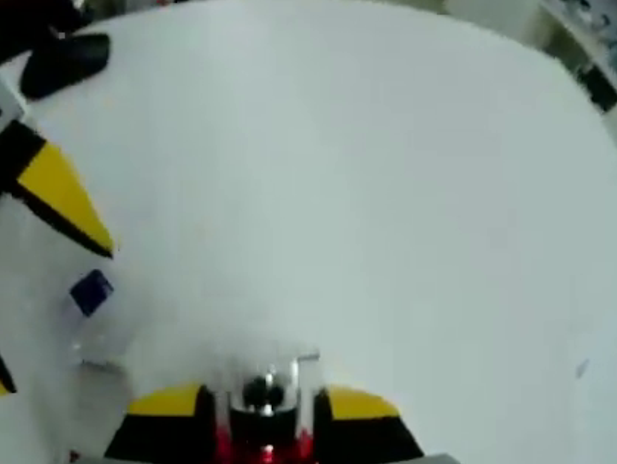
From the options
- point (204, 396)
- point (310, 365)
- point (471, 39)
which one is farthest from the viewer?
point (471, 39)

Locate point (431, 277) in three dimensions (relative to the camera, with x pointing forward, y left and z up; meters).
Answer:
(0.186, -0.078, -0.027)

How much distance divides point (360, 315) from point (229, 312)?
71mm

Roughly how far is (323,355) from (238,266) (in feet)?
0.216

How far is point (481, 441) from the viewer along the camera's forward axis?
14.9 cm

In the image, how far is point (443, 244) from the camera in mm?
197

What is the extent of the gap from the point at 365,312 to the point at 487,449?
13.7 cm

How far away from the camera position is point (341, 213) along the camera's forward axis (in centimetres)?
18.9

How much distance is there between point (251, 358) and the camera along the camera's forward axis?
147 millimetres

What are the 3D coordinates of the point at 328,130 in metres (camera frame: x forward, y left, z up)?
(0.214, -0.015, 0.071)

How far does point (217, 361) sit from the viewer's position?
0.143 metres

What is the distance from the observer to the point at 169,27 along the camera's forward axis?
9.53 inches

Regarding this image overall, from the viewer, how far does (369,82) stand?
0.248 meters

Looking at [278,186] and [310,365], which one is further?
[278,186]

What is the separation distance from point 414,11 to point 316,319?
0.443 m

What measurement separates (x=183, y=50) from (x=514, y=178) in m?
0.318

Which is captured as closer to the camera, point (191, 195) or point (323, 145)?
point (191, 195)

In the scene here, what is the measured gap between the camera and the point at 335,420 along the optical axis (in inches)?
3.03

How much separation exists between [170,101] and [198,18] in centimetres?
13.5

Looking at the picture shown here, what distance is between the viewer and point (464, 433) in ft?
0.490

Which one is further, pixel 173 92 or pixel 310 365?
pixel 173 92

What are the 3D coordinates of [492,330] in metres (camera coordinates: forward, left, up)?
(0.181, -0.128, -0.063)

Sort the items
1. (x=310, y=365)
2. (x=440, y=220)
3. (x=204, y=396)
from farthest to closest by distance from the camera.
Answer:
(x=440, y=220)
(x=310, y=365)
(x=204, y=396)
